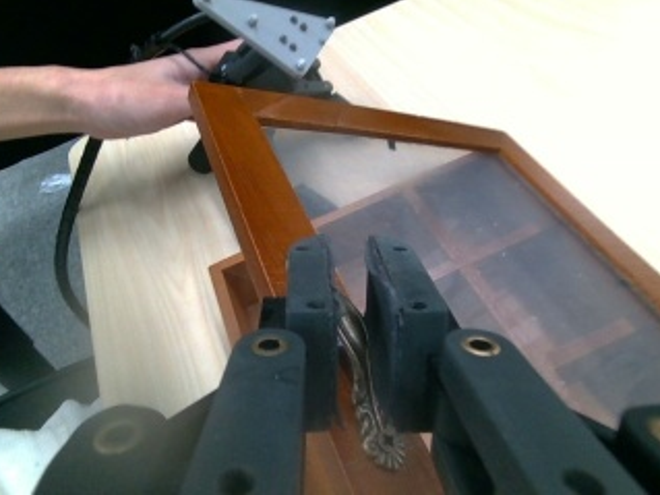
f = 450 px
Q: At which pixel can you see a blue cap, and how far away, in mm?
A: Not in the image
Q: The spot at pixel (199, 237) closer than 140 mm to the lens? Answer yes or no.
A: No
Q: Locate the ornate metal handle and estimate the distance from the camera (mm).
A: (369, 406), 95 mm
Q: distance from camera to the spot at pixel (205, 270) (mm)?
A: 330 mm
